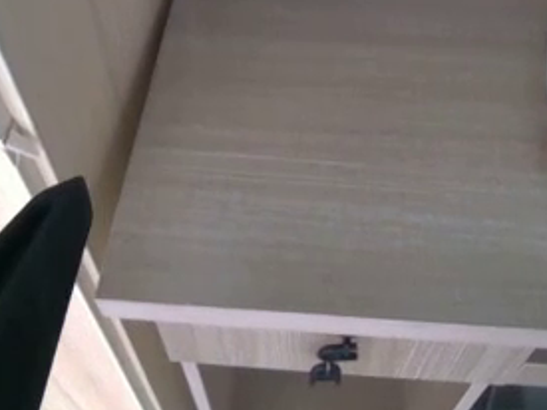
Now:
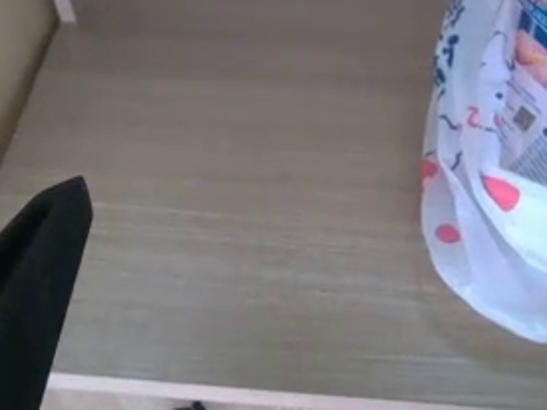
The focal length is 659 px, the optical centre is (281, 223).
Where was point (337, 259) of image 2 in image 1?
[473, 204]
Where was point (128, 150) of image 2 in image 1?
[260, 106]
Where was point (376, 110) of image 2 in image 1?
[491, 69]
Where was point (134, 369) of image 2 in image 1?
[297, 303]
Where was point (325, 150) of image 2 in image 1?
[447, 105]
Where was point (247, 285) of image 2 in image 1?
[392, 228]
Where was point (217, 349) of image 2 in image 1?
[373, 284]
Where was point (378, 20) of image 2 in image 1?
out of view
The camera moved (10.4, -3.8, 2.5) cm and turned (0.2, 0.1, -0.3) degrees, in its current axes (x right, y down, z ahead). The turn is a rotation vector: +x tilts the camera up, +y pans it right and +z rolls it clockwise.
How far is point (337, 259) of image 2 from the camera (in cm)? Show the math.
In image 1: (473, 204)
Lens distortion: small
Corrected for the turn = (473, 204) rotated by (-0.2, -0.1, 0.3) degrees = (472, 207)
Disparity in x = 472 - 337 = 135 px
Pixels from centre = 472 - 281 = 191 px
Depth = (focal length * move right - pixels from centre * move ahead) / disparity = (659 * 10.4 - 191 * 2.5) / 135 = (6853.6 - 477.5) / 135 = 6376.1 / 135 = 47.2 cm
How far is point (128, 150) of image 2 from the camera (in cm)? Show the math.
In image 1: (260, 106)
Lens distortion: small
Corrected for the turn = (260, 106) rotated by (-0.2, -0.1, 0.3) degrees = (259, 108)
Disparity in x = 259 - 128 = 131 px
Pixels from centre = 259 - 281 = -22 px
Depth = (focal length * move right - pixels from centre * move ahead) / disparity = (659 * 10.4 - (-22) * 2.5) / 131 = (6853.6 - (-55)) / 131 = 6908.6 / 131 = 52.7 cm
